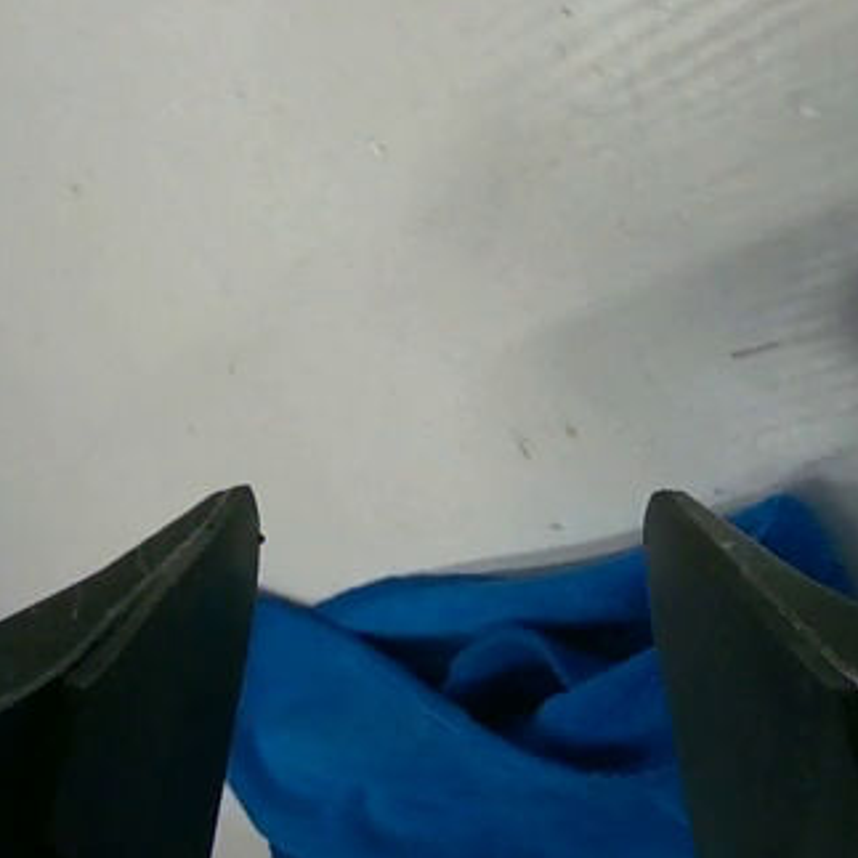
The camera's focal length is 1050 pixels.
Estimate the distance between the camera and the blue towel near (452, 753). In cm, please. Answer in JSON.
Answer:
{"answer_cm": 26}
